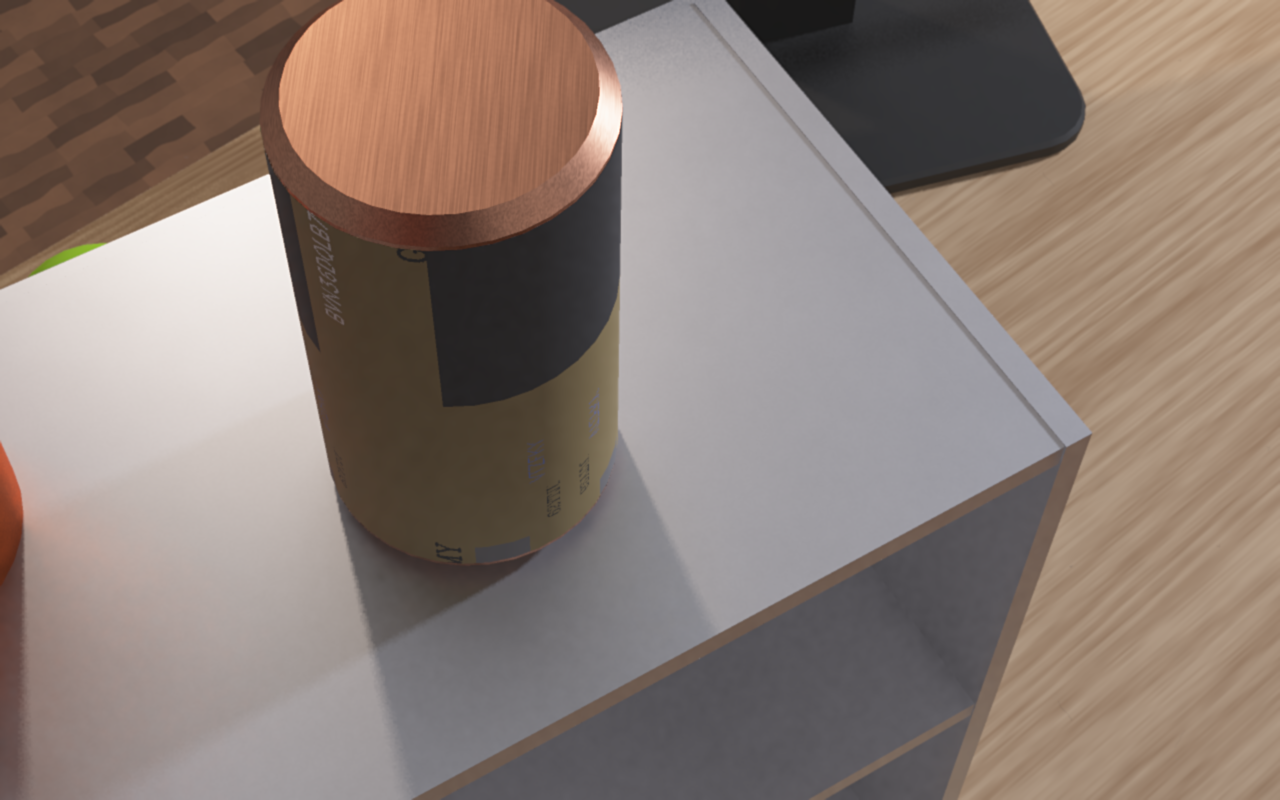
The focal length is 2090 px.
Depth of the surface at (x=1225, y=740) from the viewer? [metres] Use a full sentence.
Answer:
The surface at (x=1225, y=740) is at a depth of 0.75 metres.
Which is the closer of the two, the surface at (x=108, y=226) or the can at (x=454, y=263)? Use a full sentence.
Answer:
Weighing the surface at (x=108, y=226) against the can at (x=454, y=263) for camera distance, the nearer is the can at (x=454, y=263).
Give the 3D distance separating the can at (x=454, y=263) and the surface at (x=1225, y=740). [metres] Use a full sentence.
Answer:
The actual distance between the can at (x=454, y=263) and the surface at (x=1225, y=740) is close to 0.48 metres.
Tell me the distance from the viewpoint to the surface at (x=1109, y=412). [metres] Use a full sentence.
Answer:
In this image, the depth of the surface at (x=1109, y=412) is roughly 0.83 metres.
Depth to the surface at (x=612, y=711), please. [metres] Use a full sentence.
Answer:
The surface at (x=612, y=711) sits 0.59 metres from the camera.
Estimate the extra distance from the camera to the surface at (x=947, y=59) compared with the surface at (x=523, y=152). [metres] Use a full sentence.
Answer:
From the viewpoint, the surface at (x=947, y=59) is farther than the surface at (x=523, y=152) by approximately 0.55 metres.
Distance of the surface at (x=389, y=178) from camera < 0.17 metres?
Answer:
Nope.
